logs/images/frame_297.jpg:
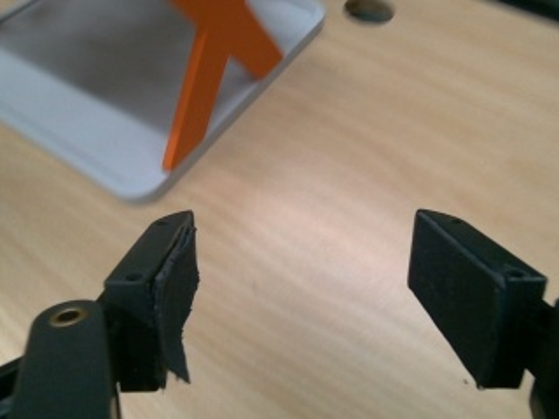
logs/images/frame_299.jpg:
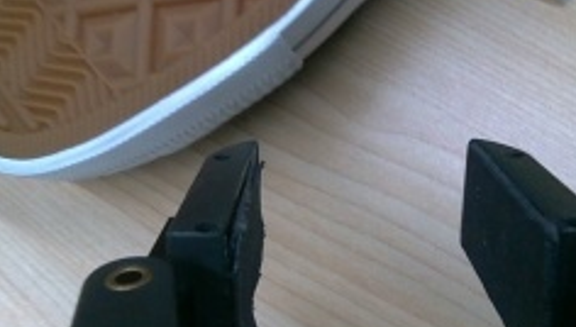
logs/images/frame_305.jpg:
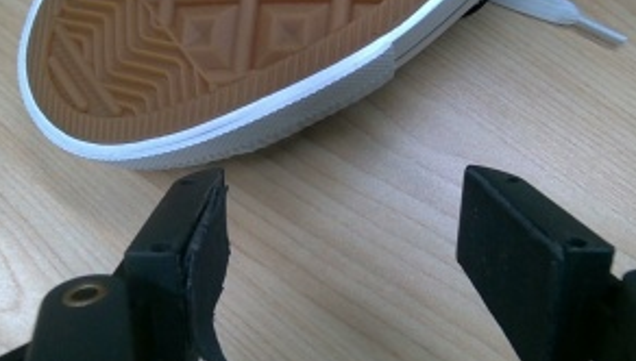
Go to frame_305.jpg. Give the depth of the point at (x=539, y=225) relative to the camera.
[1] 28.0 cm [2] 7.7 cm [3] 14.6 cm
2
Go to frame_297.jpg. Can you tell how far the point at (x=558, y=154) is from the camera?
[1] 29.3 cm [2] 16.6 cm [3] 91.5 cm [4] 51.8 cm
1
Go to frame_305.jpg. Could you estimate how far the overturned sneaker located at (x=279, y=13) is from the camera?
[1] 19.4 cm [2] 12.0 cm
2
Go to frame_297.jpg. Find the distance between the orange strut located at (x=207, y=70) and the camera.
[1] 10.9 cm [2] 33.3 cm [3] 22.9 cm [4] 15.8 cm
3
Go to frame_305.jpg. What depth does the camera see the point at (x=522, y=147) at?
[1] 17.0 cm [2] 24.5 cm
1
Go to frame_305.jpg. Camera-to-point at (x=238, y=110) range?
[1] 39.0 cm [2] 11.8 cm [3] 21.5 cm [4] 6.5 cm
2
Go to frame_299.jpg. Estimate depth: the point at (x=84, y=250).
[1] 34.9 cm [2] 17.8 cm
2
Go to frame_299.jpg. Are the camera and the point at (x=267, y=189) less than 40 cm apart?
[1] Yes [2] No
1
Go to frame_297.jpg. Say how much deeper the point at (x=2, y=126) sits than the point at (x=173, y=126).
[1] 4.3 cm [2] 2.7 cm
1
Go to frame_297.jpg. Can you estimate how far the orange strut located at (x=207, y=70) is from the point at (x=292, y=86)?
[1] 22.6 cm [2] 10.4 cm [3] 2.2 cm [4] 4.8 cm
2
